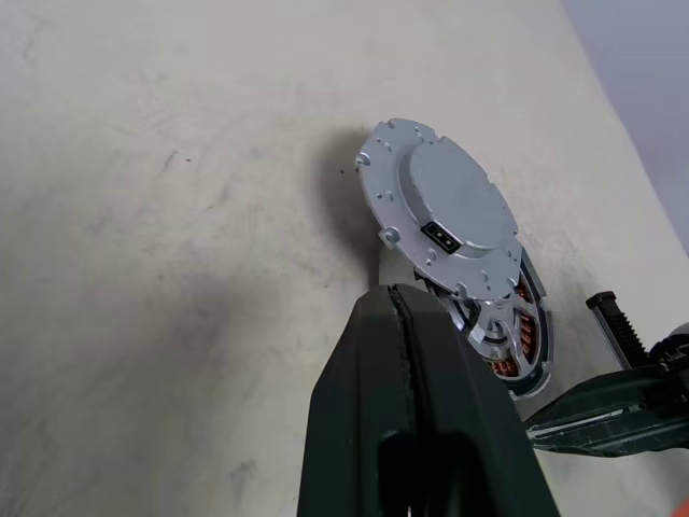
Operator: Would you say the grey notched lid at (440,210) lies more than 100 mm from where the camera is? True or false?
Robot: True.
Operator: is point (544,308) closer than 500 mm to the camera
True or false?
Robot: True.
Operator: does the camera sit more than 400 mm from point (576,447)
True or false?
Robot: False.
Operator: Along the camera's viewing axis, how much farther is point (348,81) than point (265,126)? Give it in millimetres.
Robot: 49 mm.
